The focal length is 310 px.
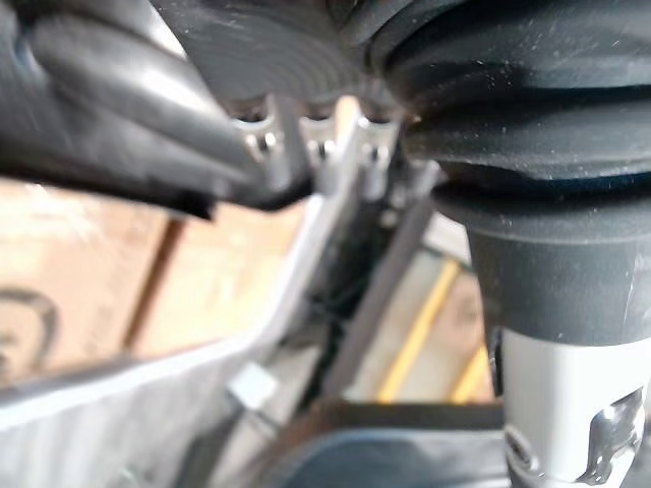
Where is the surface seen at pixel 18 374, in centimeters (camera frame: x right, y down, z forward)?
(-20.3, 7.8, 19.7)

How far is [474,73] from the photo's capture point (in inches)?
2.13

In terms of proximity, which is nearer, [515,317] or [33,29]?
[515,317]

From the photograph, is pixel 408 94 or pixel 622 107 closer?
pixel 622 107

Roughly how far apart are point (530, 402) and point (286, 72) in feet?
0.363

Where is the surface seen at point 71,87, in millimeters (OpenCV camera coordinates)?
(-125, -79, 146)

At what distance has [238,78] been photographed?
90 millimetres

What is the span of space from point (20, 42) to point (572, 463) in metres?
0.248

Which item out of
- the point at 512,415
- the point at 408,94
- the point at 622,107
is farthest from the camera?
the point at 512,415

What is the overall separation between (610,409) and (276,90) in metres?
0.124

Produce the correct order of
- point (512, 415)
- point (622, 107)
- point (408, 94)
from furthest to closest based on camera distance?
point (512, 415)
point (408, 94)
point (622, 107)

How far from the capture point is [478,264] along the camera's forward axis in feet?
0.269

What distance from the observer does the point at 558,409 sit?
7.8cm

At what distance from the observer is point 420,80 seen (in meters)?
0.062

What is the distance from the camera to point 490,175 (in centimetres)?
6.4

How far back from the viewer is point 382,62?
0.220 feet

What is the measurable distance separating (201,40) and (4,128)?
5.15 inches

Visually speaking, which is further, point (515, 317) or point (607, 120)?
point (515, 317)

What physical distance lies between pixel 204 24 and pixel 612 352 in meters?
0.117

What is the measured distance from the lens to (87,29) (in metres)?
0.140

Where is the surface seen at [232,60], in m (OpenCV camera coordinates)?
(-0.027, -0.051, 0.082)

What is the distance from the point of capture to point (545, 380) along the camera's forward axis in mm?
77
